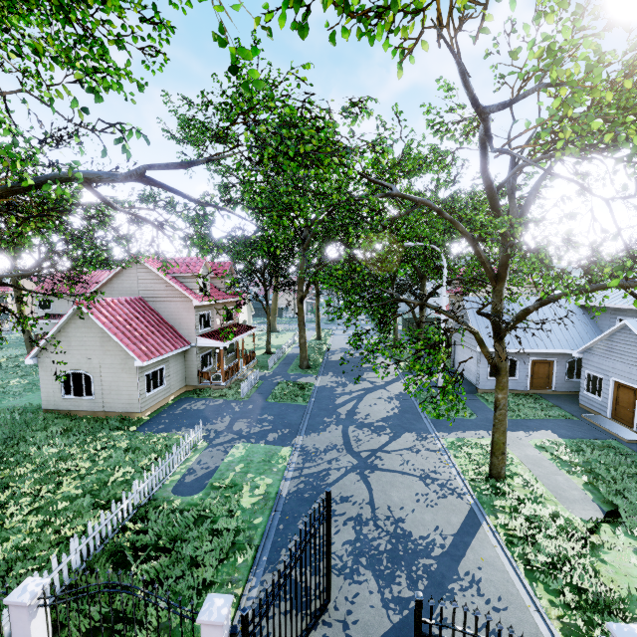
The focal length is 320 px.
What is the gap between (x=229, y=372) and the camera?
23750mm

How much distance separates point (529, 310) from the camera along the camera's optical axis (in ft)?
33.0

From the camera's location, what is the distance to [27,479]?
1191cm

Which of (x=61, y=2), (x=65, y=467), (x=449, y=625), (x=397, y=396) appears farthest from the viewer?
(x=397, y=396)

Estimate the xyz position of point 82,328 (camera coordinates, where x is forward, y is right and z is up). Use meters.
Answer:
(17.62, -13.08, -0.58)

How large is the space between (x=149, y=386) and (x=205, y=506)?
393 inches

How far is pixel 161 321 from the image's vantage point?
21.6 metres

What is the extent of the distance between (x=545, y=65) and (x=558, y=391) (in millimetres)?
24221

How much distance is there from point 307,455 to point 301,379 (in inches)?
448

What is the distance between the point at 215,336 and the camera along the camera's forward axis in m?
23.2

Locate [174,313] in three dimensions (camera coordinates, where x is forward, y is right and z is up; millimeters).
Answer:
(22281, -10061, 383)

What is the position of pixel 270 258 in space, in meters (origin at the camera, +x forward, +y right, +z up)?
(34.47, -5.22, 6.52)

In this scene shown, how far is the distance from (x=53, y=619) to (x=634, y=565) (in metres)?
14.6

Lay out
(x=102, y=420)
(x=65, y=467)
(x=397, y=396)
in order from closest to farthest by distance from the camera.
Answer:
(x=65, y=467), (x=102, y=420), (x=397, y=396)

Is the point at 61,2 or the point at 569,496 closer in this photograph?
the point at 61,2

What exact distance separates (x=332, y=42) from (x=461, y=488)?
1385 cm

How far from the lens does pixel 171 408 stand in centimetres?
1927

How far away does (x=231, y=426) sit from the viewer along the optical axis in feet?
56.1

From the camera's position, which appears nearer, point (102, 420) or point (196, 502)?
point (196, 502)

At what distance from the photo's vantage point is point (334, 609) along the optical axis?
7.57 meters

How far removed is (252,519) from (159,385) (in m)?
12.2

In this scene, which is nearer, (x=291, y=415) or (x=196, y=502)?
(x=196, y=502)

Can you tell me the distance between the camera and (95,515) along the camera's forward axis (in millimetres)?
10234
